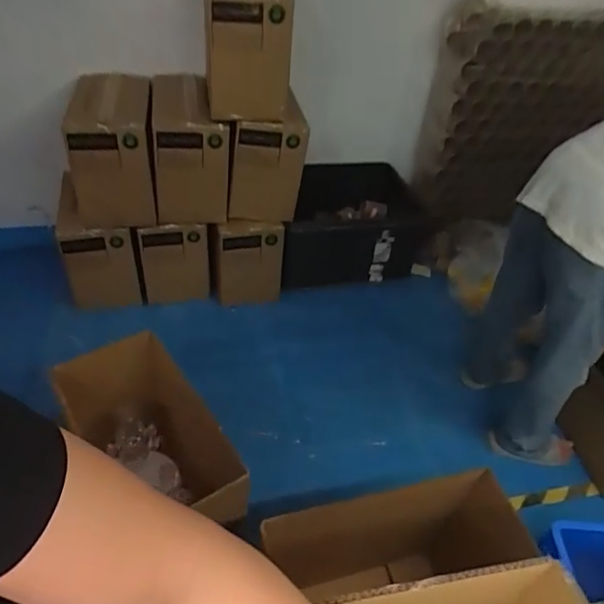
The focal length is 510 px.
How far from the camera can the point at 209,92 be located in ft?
5.727

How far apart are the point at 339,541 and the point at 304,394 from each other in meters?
0.781

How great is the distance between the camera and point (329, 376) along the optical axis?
184.3 cm

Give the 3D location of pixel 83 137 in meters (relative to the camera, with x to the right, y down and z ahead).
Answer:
(-0.658, -0.497, 1.539)

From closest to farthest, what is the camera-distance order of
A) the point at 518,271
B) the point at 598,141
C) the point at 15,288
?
the point at 598,141 < the point at 518,271 < the point at 15,288

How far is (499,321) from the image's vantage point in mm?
1730

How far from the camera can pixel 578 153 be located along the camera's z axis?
109.8 cm

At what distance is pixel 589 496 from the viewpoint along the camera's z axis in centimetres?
151.7

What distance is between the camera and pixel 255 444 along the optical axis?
1654 millimetres

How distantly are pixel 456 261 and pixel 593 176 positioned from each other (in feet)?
3.479

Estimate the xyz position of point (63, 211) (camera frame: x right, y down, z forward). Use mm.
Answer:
(-822, -311, 1760)

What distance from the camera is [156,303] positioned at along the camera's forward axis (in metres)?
1.900

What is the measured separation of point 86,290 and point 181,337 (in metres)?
0.397

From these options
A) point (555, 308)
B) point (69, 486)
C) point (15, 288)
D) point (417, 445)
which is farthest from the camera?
point (15, 288)

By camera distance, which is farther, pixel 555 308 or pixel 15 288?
pixel 15 288

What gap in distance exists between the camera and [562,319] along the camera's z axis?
1287 mm

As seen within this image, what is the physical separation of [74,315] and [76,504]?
5.947 ft

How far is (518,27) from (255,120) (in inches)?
43.37

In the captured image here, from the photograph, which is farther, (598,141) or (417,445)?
(417,445)

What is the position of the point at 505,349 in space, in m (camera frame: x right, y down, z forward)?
(0.736, 0.174, 1.851)

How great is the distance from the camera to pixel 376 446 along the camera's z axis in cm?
165.6

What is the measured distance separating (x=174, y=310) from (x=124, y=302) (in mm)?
188

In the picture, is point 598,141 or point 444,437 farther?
point 444,437
